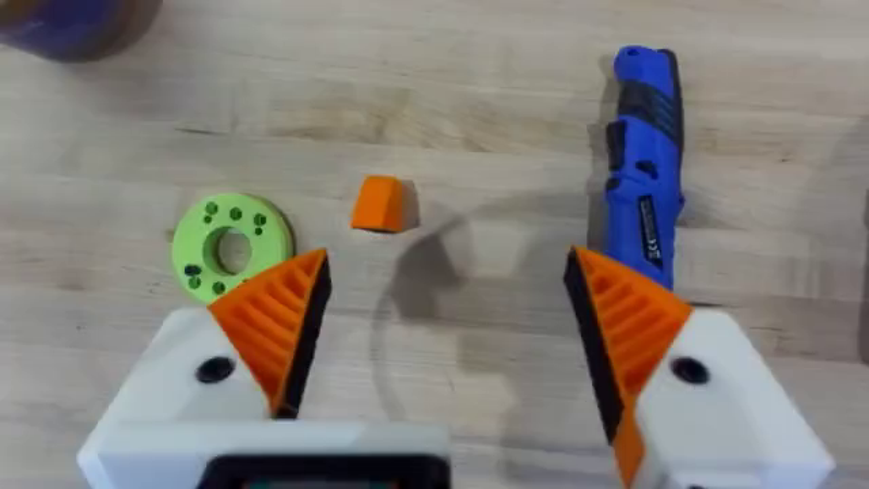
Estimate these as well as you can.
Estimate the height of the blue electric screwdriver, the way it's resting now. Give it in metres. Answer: The blue electric screwdriver stands 0.045m high.
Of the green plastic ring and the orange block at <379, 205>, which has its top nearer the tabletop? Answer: Of the green plastic ring and the orange block at <379, 205>, the green plastic ring is less tall.
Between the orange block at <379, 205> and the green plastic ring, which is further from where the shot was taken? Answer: Seen from the camera, of the green plastic ring and the orange block at <379, 205> the further one is the green plastic ring.
